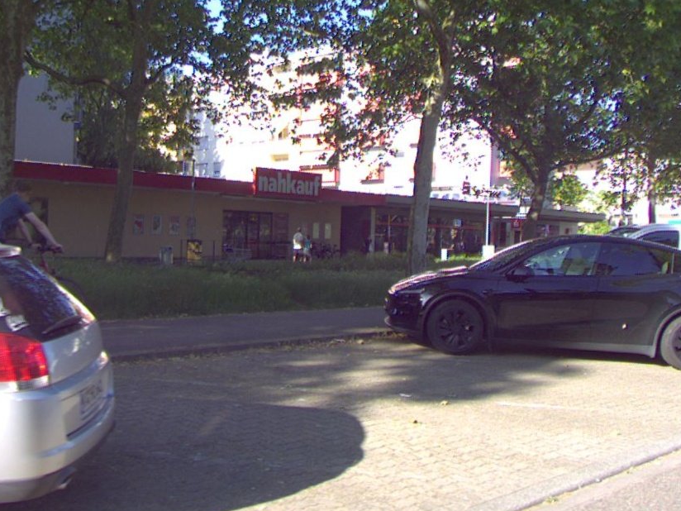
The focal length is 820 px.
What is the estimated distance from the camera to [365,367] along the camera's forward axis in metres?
9.39

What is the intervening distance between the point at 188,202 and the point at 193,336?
29.0m

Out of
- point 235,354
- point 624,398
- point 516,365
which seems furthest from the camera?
point 516,365

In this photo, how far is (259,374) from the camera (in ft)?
28.0

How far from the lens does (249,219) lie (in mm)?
44938

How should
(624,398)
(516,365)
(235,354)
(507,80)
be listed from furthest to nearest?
(507,80)
(516,365)
(235,354)
(624,398)

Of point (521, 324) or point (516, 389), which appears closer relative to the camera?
point (516, 389)

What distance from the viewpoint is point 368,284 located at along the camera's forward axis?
56.6 feet

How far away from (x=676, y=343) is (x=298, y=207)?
113 ft

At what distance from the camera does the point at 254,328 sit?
11154 mm

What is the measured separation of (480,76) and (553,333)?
61.8 feet

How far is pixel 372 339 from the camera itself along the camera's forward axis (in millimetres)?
11550

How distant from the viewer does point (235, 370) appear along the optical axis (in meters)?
8.66

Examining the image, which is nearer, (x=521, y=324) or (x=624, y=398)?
(x=624, y=398)

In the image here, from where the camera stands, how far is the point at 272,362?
30.3 feet

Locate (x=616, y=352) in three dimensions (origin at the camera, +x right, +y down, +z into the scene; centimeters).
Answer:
(361, 126, 1184)

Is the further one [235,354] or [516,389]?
[235,354]

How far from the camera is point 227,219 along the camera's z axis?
49341 mm

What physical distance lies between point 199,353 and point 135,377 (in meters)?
1.66

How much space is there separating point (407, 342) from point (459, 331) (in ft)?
2.34

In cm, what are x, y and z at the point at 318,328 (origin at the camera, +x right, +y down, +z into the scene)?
(-33, 98, 1157)

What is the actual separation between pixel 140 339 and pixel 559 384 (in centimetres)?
462

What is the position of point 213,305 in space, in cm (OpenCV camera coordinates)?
(-209, 79, 1332)
